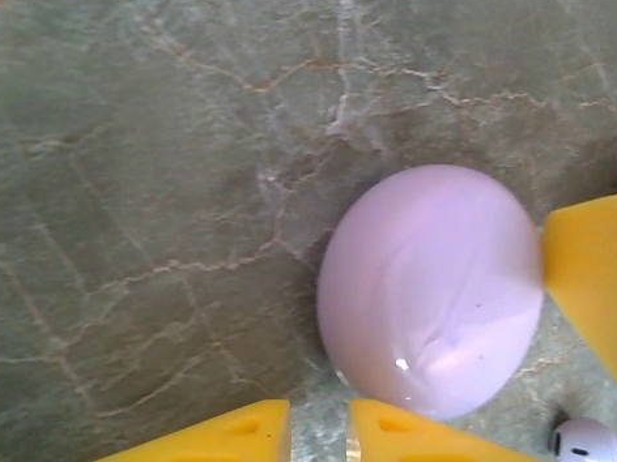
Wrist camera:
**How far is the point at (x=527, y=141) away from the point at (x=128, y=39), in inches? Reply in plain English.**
The 3D distance between the point at (x=527, y=141) and the point at (x=128, y=39) comes to 4 in.

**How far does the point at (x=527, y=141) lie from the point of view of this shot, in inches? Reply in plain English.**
The distance between the camera and the point at (x=527, y=141) comes out to 5 in.

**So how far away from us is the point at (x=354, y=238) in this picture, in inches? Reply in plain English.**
The camera sees the point at (x=354, y=238) at a depth of 4 in.

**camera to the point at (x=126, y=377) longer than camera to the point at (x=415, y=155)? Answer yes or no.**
no

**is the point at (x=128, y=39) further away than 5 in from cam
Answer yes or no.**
no

